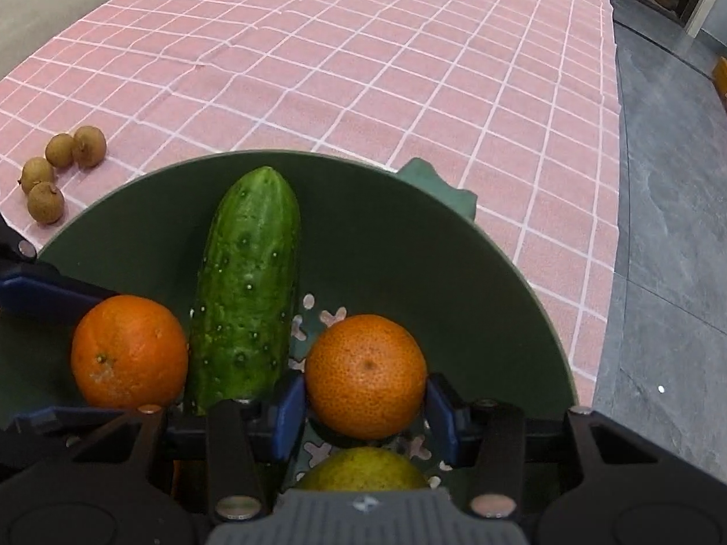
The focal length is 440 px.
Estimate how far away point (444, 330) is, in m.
0.16
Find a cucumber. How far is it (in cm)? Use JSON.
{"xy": [249, 272], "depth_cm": 13.7}
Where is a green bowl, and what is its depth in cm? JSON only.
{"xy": [384, 248], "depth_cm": 16.5}
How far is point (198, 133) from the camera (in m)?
0.27
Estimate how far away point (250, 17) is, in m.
0.35
